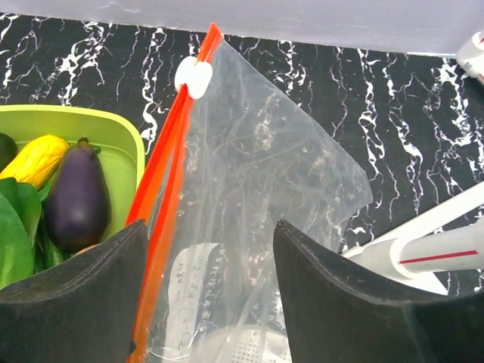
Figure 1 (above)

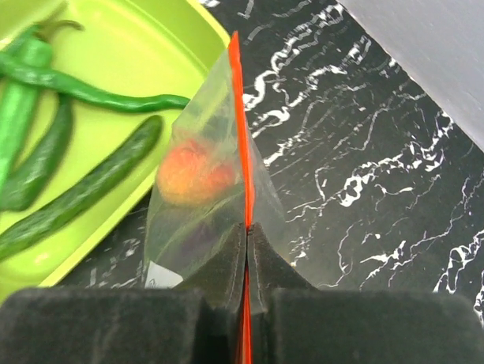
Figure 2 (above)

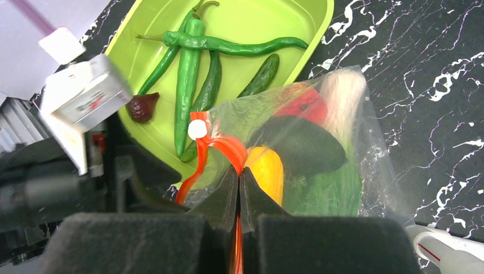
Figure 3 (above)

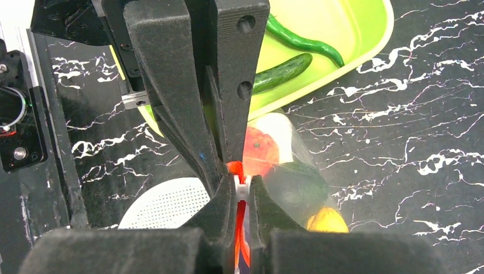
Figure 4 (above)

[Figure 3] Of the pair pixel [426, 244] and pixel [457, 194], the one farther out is pixel [457, 194].
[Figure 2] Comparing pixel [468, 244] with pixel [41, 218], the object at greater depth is pixel [468, 244].
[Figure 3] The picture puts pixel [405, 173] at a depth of 348 mm.
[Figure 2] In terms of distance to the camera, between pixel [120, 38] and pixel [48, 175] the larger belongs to pixel [120, 38].
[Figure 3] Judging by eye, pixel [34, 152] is 181 mm from the camera.
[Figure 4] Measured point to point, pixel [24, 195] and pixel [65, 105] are 156 mm apart.
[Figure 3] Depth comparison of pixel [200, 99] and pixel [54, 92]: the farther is pixel [200, 99].
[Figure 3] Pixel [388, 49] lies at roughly 367 mm from the camera.
